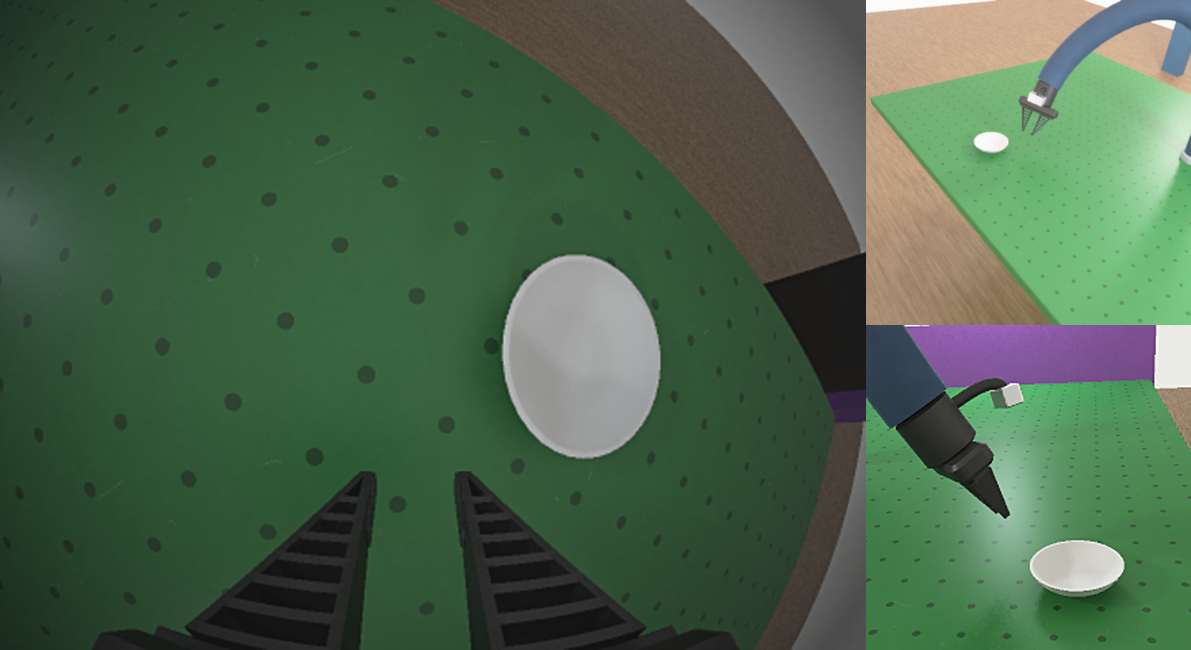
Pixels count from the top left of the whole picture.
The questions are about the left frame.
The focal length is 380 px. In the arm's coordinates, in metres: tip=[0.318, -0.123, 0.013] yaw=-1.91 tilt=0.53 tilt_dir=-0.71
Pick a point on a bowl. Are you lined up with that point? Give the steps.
Bowl: at (582, 356)
Going straight down, the gripper lands at: (390, 452)
Gap right in the picture ≈ 0.105 m
Gap up in the picture ≈ 0.046 m
Picture right, in the arm's axes = (cos(yaw), sin(yaw)) = (cos(-1.91), sin(-1.91)) = (-0.333, -0.943)
Picture up, in the arm's axes = (-sin(yaw), cos(yaw)) = (0.943, -0.333)
Move = gap right × picture right + gap up × picture up = 0.105 × (-0.333, -0.943) + 0.046 × (0.943, -0.333) = (0.008, -0.114) m
Target = tip + move = (0.318, -0.123) + (0.008, -0.114) = (0.326, -0.237) m
Length of the move = √(0.008² + (-0.114)²) = 0.114 m
Lined up (within 0.02 m)? 0.114 ≥ 0.02, so no
